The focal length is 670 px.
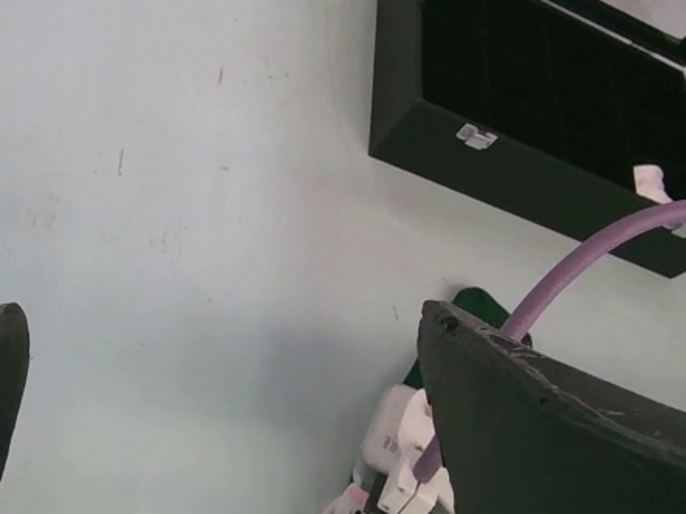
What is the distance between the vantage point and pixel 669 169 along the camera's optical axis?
2.443ft

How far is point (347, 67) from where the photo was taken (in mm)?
651

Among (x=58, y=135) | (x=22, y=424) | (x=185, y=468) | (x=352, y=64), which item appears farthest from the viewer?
(x=352, y=64)

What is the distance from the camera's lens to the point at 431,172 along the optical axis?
24.28 inches

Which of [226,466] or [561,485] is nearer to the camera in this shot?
[561,485]

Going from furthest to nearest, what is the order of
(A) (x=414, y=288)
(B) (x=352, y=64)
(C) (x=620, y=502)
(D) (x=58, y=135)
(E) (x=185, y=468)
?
(B) (x=352, y=64) → (A) (x=414, y=288) → (D) (x=58, y=135) → (E) (x=185, y=468) → (C) (x=620, y=502)

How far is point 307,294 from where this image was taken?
0.498m

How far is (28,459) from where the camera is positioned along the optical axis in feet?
1.149

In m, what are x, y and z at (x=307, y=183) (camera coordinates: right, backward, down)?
(-0.031, -0.552, -0.061)

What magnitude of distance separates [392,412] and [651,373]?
44.3 centimetres

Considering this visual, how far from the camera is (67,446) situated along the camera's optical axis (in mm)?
363

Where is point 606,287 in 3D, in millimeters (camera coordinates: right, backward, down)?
(241, -672, 28)

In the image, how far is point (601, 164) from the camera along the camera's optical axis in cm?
68.5

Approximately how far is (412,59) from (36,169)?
328 millimetres

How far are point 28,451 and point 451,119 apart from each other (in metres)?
0.402

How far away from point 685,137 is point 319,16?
40.2 centimetres

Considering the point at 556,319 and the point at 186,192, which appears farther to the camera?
the point at 556,319

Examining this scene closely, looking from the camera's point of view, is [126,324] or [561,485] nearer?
[561,485]

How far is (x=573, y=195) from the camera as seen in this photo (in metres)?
0.634

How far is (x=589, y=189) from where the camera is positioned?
0.624 meters

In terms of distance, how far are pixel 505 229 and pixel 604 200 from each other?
3.42 inches

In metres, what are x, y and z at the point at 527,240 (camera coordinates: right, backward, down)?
(0.166, -0.652, -0.016)

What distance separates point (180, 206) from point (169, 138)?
63 mm
